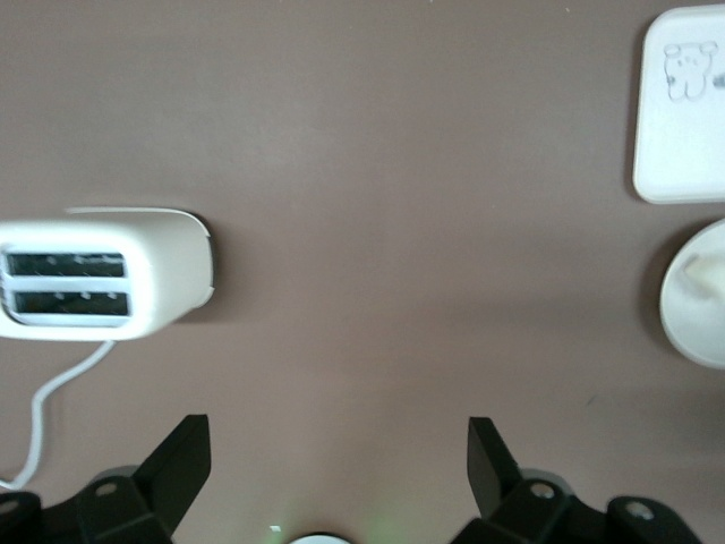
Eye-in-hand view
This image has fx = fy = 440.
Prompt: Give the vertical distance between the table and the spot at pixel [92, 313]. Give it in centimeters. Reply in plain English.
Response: Relative to the table, the height of the spot at pixel [92, 313] is 12.7 cm.

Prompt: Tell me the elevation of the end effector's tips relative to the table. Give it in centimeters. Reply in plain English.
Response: The tool tip's height over the table is 43.5 cm.

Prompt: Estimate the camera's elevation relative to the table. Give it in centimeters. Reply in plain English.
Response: The camera is 58.2 cm above the table.

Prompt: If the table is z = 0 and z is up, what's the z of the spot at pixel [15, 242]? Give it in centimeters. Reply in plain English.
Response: Relative to the table, the height of the spot at pixel [15, 242] is 15.1 cm.

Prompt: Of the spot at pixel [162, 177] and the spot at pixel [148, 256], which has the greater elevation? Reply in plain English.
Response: Of the spot at pixel [162, 177] and the spot at pixel [148, 256], the spot at pixel [148, 256] is higher.

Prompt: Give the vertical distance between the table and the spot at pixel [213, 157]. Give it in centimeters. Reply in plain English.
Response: Measured up from the table, the spot at pixel [213, 157] is at 0.0 cm.

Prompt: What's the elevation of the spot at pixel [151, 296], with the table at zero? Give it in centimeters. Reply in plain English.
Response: Relative to the table, the height of the spot at pixel [151, 296] is 15.2 cm.

